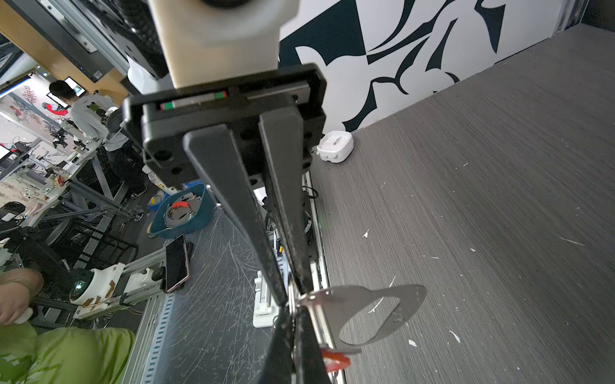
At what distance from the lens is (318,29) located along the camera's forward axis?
52.7cm

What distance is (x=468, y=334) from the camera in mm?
311

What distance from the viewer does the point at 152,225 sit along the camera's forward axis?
0.79m

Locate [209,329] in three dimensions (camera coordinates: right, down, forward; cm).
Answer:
(-19.9, 30.0, 50.9)

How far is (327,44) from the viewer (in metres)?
0.55

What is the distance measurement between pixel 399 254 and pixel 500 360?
17.6 centimetres

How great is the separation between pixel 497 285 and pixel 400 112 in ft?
1.49

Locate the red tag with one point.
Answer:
(335,361)

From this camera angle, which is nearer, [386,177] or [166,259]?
[386,177]

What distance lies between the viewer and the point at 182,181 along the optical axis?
135 mm

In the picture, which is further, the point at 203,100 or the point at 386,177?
the point at 386,177

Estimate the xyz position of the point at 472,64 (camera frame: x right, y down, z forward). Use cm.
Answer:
(51.5, -34.9, 61.6)

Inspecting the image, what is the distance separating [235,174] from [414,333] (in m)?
0.39

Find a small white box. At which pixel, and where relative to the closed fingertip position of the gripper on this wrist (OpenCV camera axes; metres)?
[334, 146], offset (0.116, -0.176, 0.512)

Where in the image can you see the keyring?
(292, 294)

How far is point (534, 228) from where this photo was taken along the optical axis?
0.34m

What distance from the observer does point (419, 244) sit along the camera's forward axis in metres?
0.41

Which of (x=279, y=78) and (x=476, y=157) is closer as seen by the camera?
(x=279, y=78)

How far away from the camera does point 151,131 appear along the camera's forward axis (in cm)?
9.3

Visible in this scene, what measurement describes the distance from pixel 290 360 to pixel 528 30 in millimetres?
912
